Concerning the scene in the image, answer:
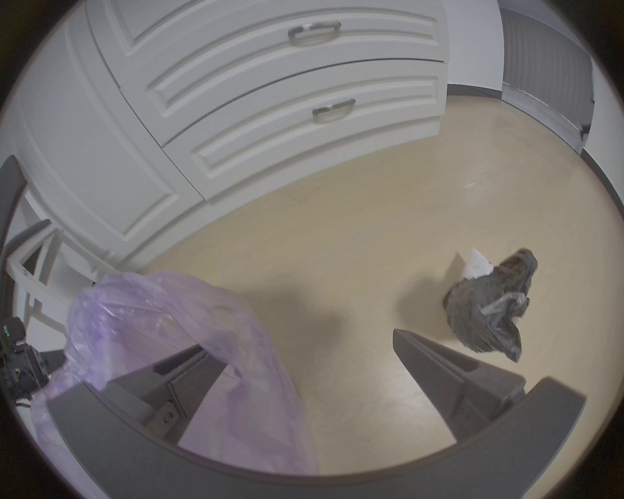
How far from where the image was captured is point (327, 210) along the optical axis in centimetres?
37.7

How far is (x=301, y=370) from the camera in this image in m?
0.223

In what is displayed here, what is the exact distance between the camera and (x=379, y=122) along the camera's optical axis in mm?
371

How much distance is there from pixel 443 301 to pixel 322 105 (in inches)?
18.00

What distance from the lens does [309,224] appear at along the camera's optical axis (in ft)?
1.210

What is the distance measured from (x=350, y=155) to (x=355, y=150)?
2.1cm

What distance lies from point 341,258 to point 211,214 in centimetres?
41.3

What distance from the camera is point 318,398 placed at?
0.194 meters

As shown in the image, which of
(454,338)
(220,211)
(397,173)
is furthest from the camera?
(220,211)

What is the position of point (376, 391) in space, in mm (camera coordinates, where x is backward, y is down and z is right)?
(-181, 195, 89)

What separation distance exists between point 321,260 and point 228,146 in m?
0.332

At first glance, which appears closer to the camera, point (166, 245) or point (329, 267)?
point (329, 267)

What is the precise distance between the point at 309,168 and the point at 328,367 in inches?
18.35

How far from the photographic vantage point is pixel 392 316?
0.230 meters

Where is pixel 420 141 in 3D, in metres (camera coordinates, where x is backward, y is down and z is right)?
(-0.443, -0.364, 0.365)

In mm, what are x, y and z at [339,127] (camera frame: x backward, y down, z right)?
(-364, -307, 69)

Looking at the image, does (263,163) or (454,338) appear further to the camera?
(263,163)

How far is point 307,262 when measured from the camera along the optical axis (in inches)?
12.58

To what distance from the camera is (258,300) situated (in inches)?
11.99

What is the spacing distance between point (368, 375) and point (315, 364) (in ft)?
0.254

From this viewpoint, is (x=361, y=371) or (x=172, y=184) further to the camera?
(x=172, y=184)

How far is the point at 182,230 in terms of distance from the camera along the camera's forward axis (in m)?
0.464

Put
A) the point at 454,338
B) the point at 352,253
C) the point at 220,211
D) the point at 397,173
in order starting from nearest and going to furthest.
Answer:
the point at 454,338 → the point at 352,253 → the point at 397,173 → the point at 220,211
